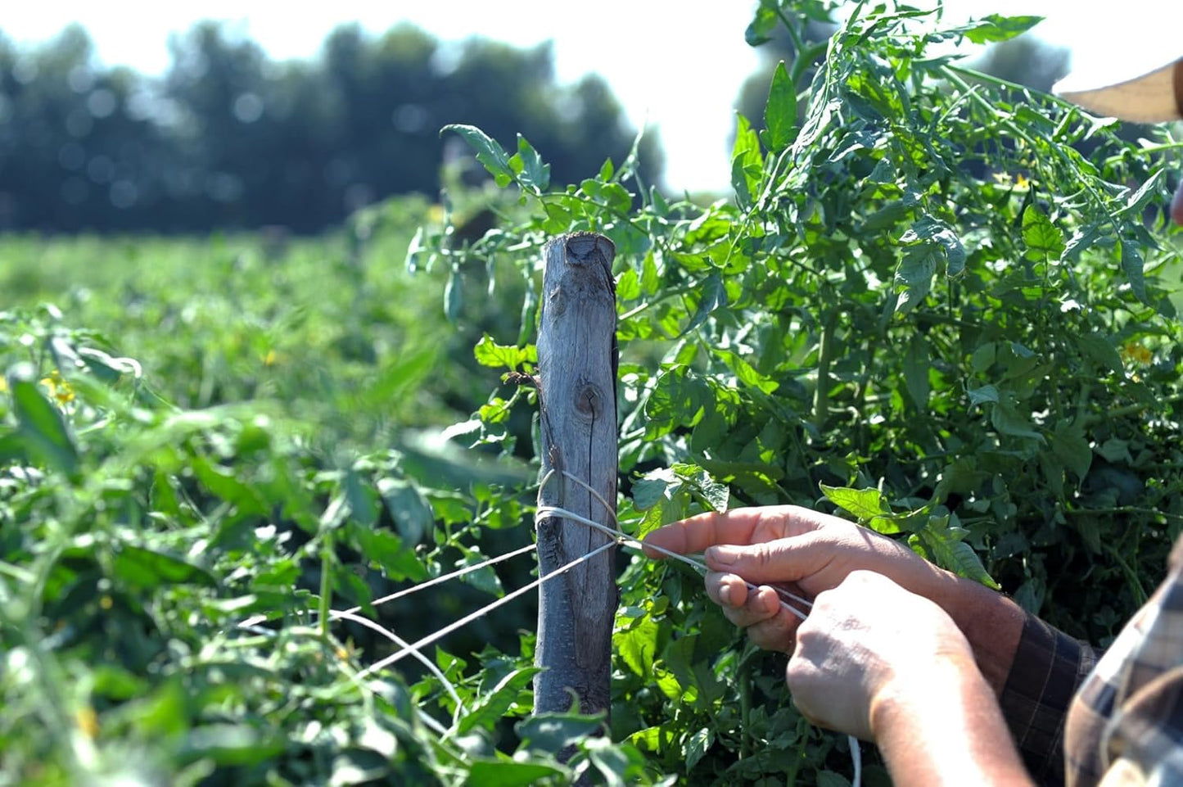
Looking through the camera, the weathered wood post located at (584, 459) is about 1.2 meters away.
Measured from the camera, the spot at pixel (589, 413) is 1.2 meters away.
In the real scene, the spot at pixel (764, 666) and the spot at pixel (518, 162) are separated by 0.4 meters, point to point.
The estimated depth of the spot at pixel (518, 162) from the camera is 1.2 meters.
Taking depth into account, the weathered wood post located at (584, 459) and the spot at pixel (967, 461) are 0.3 meters apart.
